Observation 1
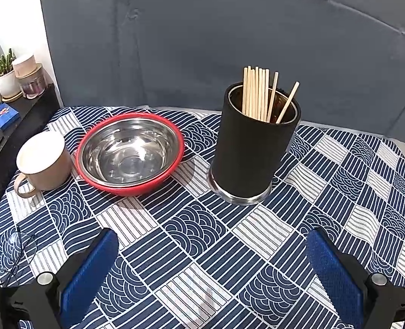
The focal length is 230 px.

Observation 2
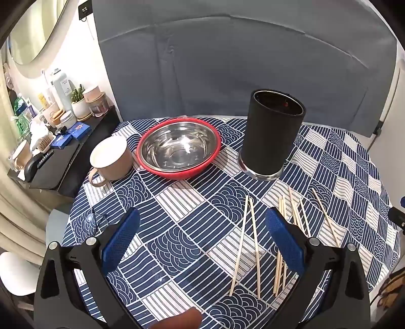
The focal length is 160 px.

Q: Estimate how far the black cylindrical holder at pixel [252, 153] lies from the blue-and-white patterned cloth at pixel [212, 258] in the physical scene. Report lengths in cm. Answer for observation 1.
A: roughly 15.8 centimetres
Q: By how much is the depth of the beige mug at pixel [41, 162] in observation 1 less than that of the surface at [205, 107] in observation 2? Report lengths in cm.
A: 15.0 centimetres
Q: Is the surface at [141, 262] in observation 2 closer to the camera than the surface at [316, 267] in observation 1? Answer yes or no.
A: no
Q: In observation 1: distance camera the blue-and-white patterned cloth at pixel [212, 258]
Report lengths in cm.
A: roughly 31.2 centimetres
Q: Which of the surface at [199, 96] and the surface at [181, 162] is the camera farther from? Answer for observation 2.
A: the surface at [199, 96]
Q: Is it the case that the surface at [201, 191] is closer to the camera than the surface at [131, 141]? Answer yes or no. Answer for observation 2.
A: yes
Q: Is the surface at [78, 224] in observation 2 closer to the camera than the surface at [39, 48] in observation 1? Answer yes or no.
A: yes
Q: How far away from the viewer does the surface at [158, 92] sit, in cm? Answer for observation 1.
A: roughly 50.1 centimetres
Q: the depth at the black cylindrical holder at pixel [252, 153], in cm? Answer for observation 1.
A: roughly 30.4 centimetres
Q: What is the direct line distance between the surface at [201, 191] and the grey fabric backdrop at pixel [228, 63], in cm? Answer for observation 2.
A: roughly 33.7 centimetres
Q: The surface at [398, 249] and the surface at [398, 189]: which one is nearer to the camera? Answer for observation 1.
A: the surface at [398, 249]
